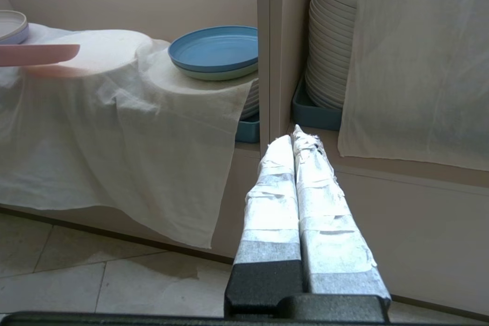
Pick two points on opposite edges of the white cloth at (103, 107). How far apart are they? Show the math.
Physical size ~ 38.8 cm
Edge pixels: (82, 206), (121, 30)
Apparent size = sqrt((121 - 82)**2 + (206 - 30)**2) = 180 px
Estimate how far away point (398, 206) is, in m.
0.485
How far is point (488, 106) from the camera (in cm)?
42.8
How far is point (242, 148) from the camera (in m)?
0.492
